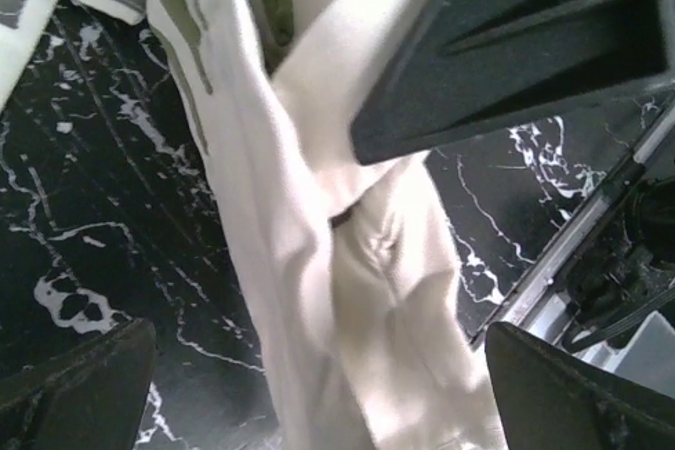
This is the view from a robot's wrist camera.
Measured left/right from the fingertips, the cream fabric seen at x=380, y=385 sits 0.8 in right.
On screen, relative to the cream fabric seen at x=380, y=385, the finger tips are higher.
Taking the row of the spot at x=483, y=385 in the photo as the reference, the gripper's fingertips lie above it.
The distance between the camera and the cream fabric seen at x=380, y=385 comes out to 7.0 in.
